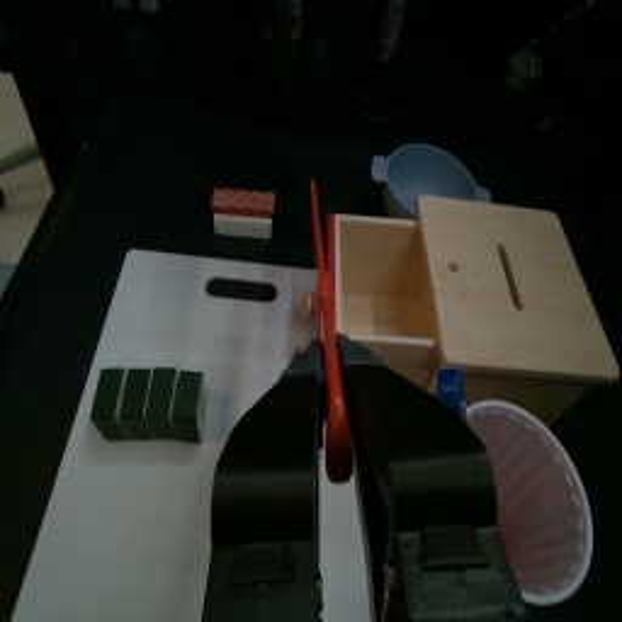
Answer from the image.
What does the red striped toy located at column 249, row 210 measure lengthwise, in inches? 2.7 in
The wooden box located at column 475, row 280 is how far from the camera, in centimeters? 31.2 cm
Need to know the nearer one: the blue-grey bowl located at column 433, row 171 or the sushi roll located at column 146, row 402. The sushi roll
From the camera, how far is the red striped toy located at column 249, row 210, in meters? 0.450 m
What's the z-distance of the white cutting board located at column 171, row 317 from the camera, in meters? 0.401 m
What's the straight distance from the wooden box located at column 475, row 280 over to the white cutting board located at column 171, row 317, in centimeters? 29.8 cm
